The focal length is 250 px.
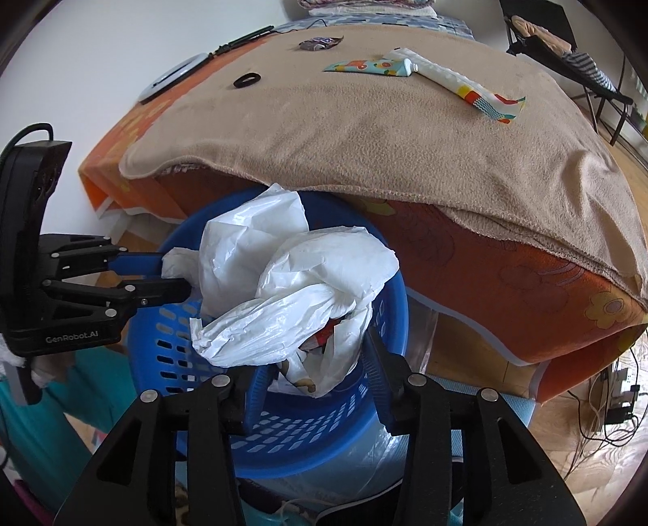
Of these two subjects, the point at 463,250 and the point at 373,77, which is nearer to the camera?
the point at 463,250

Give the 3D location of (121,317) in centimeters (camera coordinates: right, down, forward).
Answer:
(-10.5, 2.5, 10.0)

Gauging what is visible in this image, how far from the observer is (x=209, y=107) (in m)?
0.23

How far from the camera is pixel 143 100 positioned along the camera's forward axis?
1.442 ft

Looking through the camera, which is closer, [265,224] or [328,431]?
[265,224]

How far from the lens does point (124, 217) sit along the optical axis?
25.85 inches

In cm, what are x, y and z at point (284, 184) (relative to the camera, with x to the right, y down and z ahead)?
(-2.3, -5.6, 15.8)

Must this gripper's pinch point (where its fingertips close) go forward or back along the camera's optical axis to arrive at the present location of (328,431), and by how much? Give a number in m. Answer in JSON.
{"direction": "forward", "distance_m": 0.026}

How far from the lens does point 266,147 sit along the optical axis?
0.17 metres

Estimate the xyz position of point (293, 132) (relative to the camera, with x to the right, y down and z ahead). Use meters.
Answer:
(-0.019, -0.104, 0.169)

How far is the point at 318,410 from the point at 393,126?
1.111ft

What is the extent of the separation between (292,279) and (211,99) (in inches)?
11.36

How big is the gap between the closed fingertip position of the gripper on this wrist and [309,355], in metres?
0.02

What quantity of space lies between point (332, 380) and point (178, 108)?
0.39m

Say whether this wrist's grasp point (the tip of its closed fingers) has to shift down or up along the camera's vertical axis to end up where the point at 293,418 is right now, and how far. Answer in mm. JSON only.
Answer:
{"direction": "down", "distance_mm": 162}

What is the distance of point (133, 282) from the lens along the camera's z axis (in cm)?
12.2

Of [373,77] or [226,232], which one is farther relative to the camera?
[373,77]

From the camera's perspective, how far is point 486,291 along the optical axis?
18.5 centimetres

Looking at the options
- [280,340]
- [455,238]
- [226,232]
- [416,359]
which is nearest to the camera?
[280,340]

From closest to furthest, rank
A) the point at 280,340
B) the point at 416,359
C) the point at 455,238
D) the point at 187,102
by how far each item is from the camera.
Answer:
the point at 280,340
the point at 455,238
the point at 187,102
the point at 416,359

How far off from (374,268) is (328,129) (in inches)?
4.47

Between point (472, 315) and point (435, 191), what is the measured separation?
184 mm

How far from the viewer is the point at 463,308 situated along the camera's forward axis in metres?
0.24

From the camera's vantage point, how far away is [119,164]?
0.808 ft

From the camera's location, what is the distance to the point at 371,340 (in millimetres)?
102

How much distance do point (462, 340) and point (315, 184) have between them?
35.3cm

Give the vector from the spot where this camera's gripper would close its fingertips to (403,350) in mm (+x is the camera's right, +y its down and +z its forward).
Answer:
(50, 13, 10)
